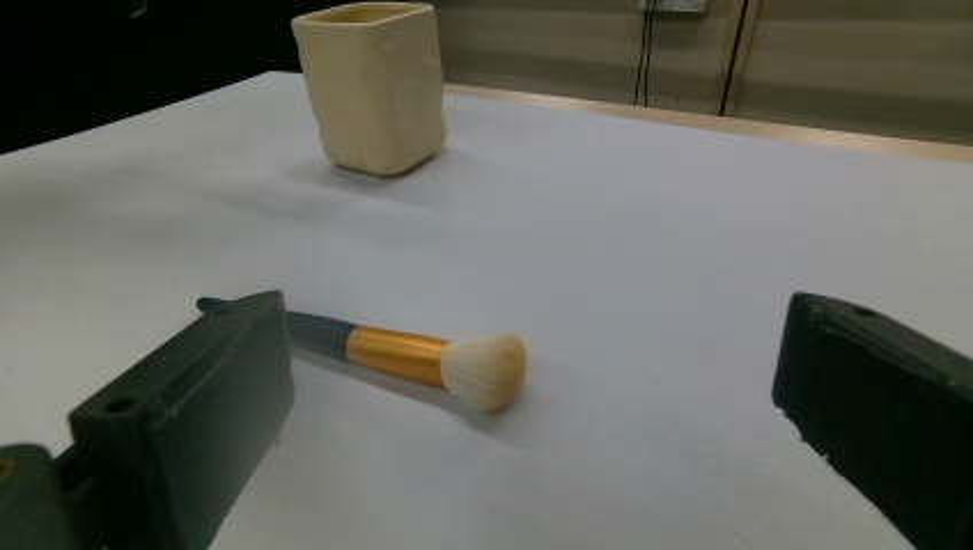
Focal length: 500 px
**Question:** Dragging both straight at the camera, does the copper ferrule seen at (400, 354) reach it before the cup seen at (370, 40)? Return JSON.
**Answer:** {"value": "yes"}

**Question:** If the items were numbered upward starting from the bottom of the picture, which of the brush seen at (473, 367) or the cup seen at (370, 40) gets the smaller number? Return JSON.
**Answer:** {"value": "the brush"}

